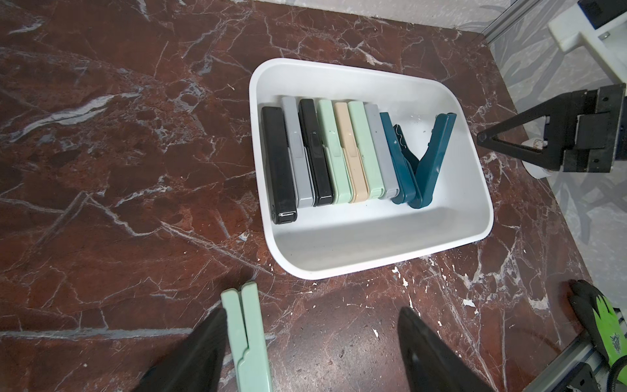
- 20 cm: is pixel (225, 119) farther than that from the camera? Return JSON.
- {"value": true}
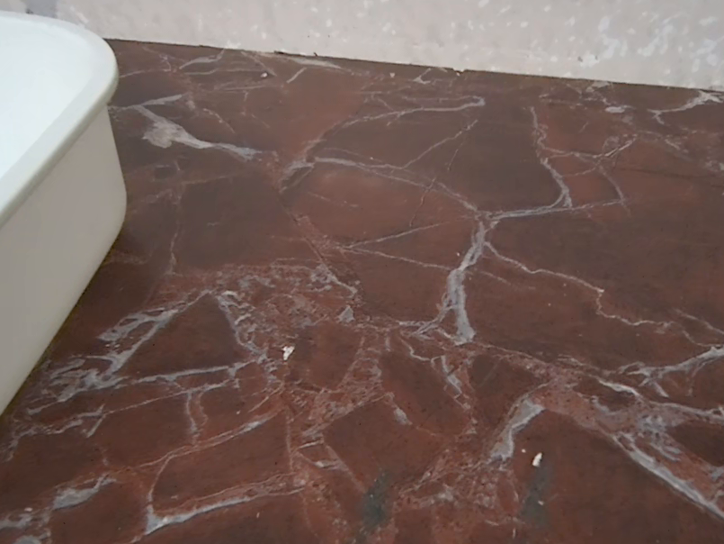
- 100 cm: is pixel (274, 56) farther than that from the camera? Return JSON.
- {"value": false}
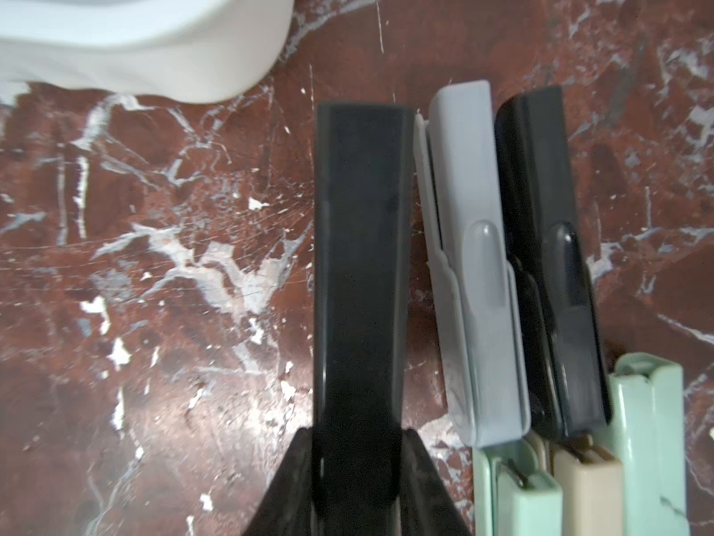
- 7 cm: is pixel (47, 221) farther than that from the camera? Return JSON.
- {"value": true}
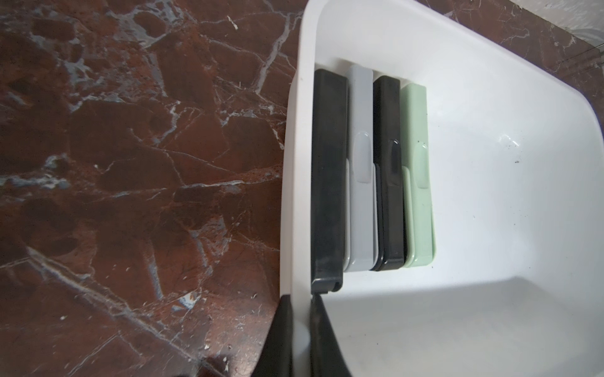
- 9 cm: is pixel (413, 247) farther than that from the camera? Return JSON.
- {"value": true}
